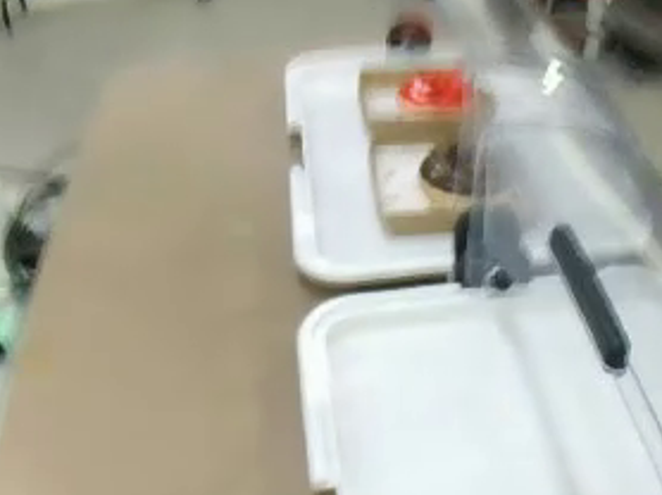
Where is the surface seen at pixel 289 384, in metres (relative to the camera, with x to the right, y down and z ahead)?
(-0.032, 0.100, 0.631)

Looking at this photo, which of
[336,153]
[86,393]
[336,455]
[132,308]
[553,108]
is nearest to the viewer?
[336,455]

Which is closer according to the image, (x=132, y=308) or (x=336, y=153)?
(x=132, y=308)

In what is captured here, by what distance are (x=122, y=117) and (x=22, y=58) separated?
299.3 centimetres

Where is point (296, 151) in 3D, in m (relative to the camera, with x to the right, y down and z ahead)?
(-0.038, -0.102, 0.911)

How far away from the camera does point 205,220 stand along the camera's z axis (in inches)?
32.56

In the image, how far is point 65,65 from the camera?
3.535 m

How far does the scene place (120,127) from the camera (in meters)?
1.016

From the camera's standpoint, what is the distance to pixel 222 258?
0.773m

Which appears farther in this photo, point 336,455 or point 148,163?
point 148,163

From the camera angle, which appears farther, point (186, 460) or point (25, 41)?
point (25, 41)

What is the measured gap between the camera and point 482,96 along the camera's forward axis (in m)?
0.625

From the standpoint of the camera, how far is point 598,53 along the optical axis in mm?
3214

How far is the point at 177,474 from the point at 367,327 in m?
0.184

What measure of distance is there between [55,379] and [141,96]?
0.516m

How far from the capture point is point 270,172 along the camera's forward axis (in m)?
0.888

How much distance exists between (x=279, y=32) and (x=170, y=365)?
308.9 centimetres

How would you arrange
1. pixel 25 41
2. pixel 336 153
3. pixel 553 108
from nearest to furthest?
1. pixel 553 108
2. pixel 336 153
3. pixel 25 41

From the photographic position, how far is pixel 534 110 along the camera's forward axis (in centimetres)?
58.0

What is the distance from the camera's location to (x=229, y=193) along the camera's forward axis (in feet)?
2.824

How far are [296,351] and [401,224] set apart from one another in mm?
159

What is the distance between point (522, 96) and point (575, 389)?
0.705 feet

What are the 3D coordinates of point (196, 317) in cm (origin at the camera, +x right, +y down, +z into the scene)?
(-11.2, 5.6, 70.6)
